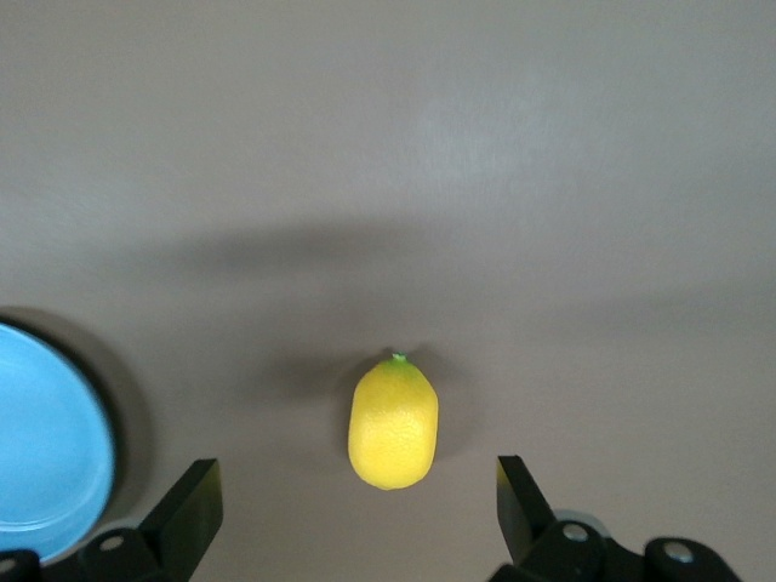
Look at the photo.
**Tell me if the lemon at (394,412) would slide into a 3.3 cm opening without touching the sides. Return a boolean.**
False

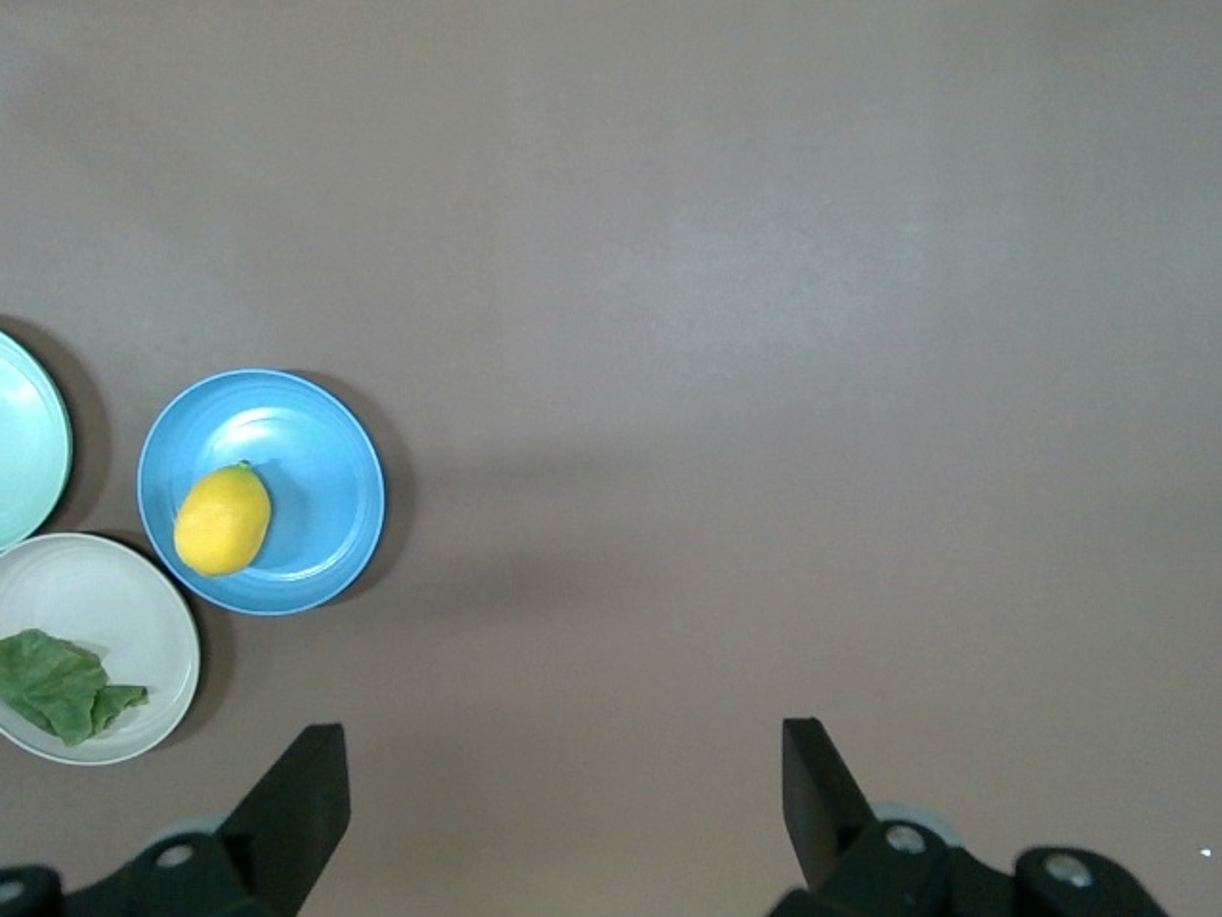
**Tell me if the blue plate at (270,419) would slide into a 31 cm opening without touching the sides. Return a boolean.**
True

